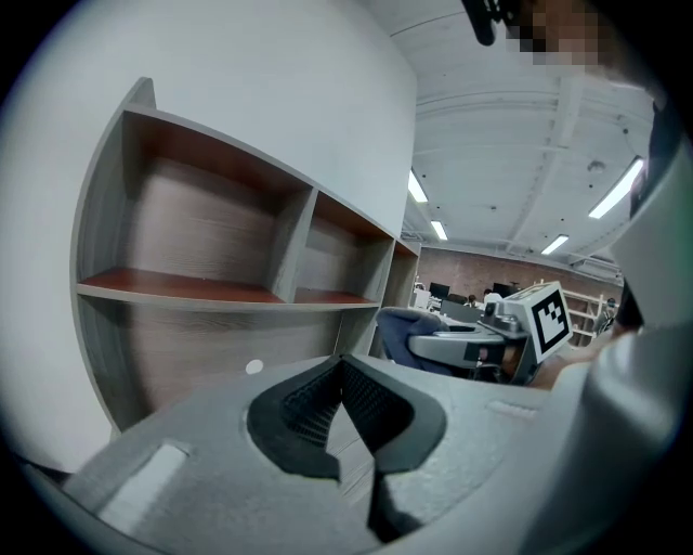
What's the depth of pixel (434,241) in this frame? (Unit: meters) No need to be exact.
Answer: The camera is 4.93 m from pixel (434,241).
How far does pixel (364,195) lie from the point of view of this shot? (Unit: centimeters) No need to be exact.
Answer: Its depth is about 57 cm.
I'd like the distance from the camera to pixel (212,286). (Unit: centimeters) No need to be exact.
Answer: That's 23 cm.
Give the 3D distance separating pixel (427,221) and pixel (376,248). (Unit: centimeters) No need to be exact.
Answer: I'd say 422 cm.
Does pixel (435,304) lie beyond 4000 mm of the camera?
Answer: No
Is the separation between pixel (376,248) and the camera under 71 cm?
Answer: Yes
